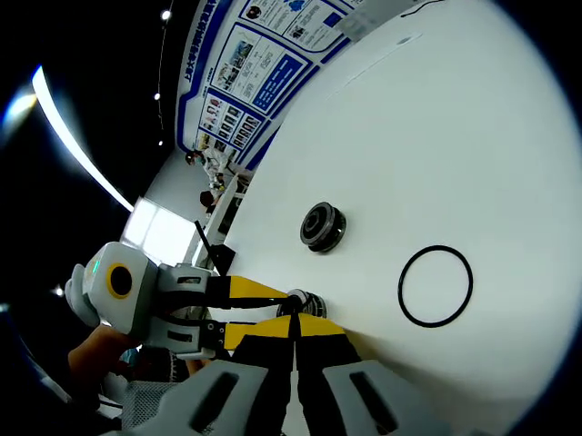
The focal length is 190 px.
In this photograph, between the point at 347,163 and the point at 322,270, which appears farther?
the point at 347,163

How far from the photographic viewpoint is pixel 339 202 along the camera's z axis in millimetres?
183

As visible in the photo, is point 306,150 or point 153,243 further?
point 153,243

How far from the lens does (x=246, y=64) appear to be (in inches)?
67.91

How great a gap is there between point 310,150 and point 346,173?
0.499ft

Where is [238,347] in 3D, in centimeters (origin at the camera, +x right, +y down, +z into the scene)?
(-2.3, 5.0, 6.4)

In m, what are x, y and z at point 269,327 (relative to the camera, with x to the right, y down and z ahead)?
(-0.012, 0.051, 0.085)

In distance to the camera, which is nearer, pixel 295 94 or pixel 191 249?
pixel 295 94

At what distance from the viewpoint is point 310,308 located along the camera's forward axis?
13.1 centimetres

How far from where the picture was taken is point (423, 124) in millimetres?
122

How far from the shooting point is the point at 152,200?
11.200 feet

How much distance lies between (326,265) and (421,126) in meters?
0.148

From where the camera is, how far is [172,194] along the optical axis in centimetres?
365.8

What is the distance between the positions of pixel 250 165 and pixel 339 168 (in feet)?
13.204

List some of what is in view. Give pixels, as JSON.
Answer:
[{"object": "loose black rubber ring", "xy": [436, 284]}]

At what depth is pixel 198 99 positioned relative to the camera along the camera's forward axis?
238.0 cm

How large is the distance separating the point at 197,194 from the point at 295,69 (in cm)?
331.8

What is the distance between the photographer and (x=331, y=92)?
1.349 feet
